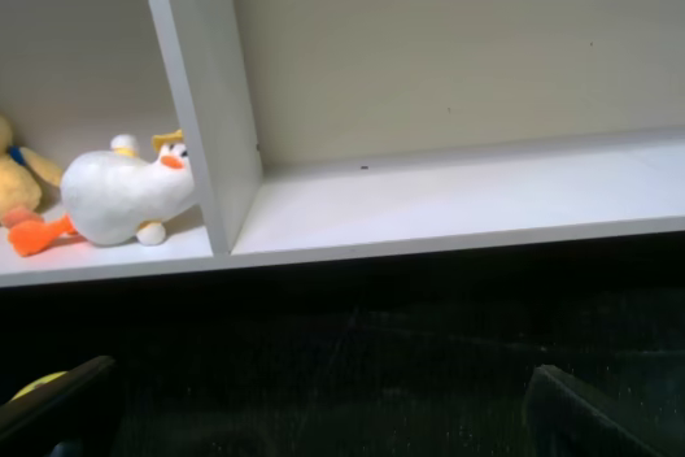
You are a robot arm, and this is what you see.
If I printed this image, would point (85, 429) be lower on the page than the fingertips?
yes
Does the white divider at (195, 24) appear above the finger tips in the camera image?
yes
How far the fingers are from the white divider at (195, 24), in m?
~0.263 m
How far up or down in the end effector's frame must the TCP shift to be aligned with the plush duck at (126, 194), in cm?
down 4.8 cm
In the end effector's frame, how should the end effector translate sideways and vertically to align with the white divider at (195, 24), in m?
left 0.090 m; up 0.066 m
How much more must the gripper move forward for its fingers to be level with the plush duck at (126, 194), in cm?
~22.0 cm
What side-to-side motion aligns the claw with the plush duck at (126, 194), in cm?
left 15.3 cm
